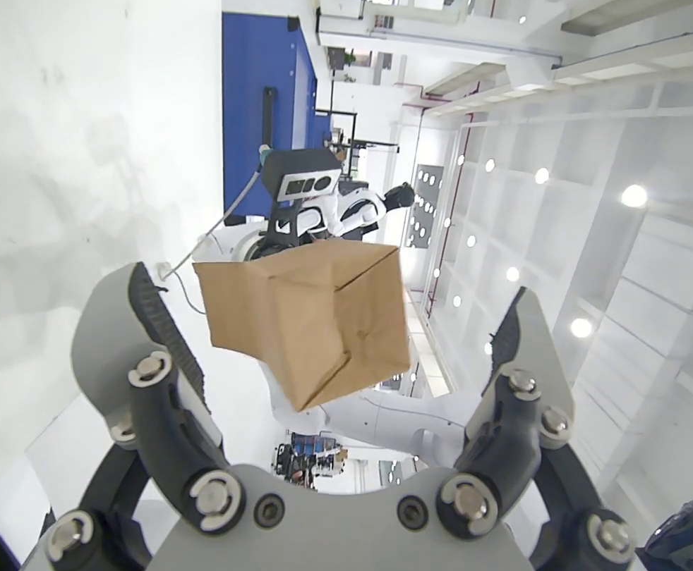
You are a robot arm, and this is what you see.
The depth of the spot at pixel (671, 198) is 3.940 m.
The direct distance between the spot at pixel (161, 470) and the spot at pixel (37, 290) works out to 0.289 m.
Relative to the camera, the spot at pixel (130, 251) sits at a depth of 0.382 m.
